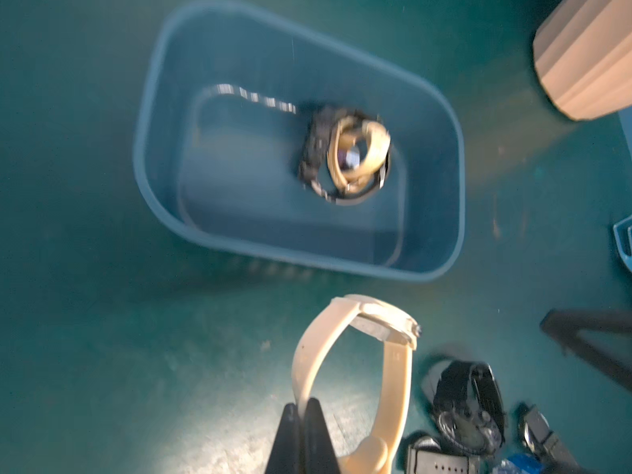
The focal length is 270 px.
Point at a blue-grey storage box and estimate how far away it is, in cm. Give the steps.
Position in the image: (242, 67)
Opposite edges: (141, 108), (463, 171)
Apparent size = √((463 − 141)² + (171 − 108)²) = 328 px
Physical size ≈ 24.1 cm
Distance from the camera = focal length × physical size ÷ apparent size = 270 × 24.1 ÷ 328 = 19.8 cm
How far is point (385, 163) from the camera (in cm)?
23.2
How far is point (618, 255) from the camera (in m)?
0.39
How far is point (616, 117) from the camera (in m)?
0.44
